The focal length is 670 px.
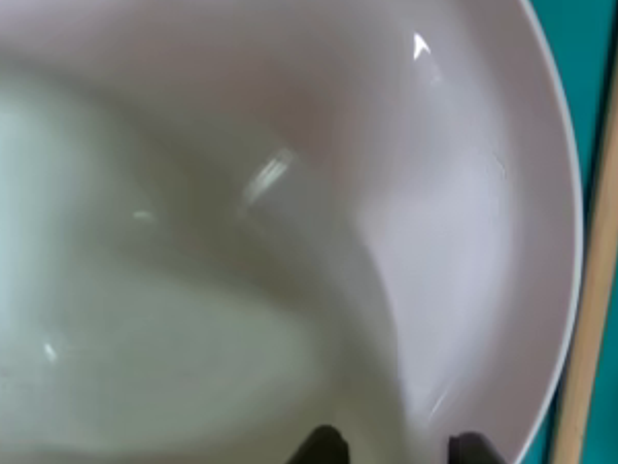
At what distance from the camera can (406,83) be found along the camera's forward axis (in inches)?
5.01

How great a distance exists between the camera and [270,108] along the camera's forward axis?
13.3 centimetres

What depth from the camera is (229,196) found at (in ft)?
0.453

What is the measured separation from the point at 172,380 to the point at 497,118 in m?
0.085

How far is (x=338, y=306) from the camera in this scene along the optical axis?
0.461 feet

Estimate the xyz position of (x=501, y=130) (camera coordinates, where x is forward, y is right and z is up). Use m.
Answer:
(0.125, 0.037, 0.020)

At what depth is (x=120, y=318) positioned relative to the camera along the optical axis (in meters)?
0.144

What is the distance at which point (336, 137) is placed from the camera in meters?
0.133

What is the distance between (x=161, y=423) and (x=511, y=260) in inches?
3.17

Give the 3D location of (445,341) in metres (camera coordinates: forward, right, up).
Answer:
(0.140, 0.029, -0.023)

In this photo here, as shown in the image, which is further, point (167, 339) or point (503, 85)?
point (167, 339)

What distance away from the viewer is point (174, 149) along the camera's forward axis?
0.447 ft

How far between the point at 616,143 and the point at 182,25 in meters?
0.088

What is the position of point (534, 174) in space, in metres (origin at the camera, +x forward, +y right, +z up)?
(0.126, 0.044, 0.011)

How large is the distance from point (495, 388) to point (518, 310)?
18 mm

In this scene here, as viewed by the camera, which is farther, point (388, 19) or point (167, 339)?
point (167, 339)

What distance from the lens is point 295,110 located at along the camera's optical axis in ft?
0.435

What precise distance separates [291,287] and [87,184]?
45mm

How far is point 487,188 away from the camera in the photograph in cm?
13.0
